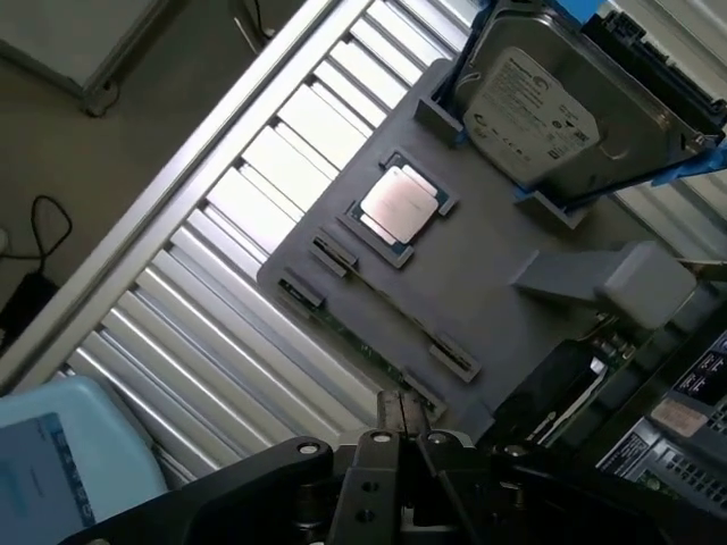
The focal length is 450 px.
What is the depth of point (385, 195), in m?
0.302
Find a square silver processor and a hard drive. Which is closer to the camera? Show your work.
Square silver processor: pixel (398, 203), depth ≈ 30.2 cm
Hard drive: pixel (579, 110), depth ≈ 19.6 cm
Compare the depths: 19.6 < 30.2
Closer to the camera: hard drive
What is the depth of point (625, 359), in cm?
24.1
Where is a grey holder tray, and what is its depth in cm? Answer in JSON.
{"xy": [435, 305], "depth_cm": 31.8}
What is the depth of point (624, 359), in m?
0.241
